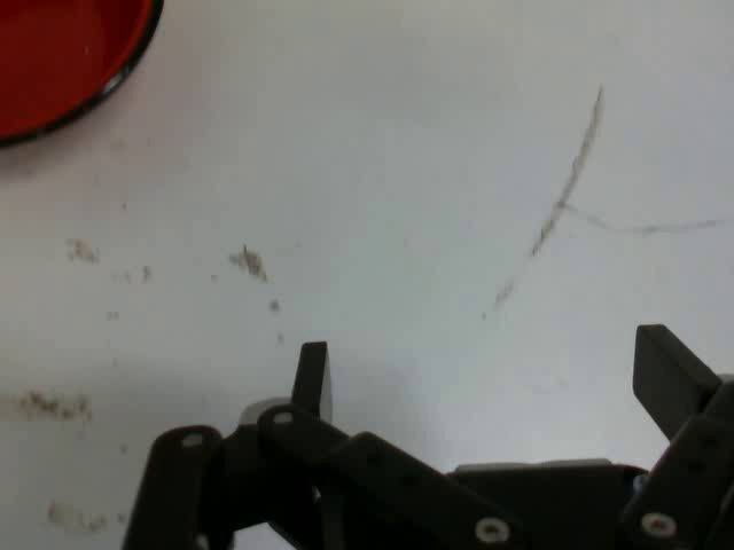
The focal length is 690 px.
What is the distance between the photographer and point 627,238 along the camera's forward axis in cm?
36.3

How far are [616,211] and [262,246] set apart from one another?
0.606 feet

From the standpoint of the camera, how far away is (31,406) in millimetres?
314

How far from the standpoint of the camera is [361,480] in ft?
0.36

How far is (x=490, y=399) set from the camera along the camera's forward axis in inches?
13.39

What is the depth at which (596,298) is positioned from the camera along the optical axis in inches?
14.00

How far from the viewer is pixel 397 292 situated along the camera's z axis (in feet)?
1.13

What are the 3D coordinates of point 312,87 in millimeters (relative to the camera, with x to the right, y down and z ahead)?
(-28, -96, 357)

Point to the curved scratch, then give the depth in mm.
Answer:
(568,183), 365 mm

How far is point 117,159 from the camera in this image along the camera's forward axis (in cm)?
33.9

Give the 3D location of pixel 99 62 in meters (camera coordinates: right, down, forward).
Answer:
(-0.131, -0.103, 0.341)

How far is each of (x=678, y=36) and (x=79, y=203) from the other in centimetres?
33.0

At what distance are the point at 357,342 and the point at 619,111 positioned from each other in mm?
189

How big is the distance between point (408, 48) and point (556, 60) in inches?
3.19

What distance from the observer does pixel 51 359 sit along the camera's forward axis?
0.32 m

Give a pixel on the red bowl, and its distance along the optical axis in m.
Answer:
(57, 52), 0.340 m
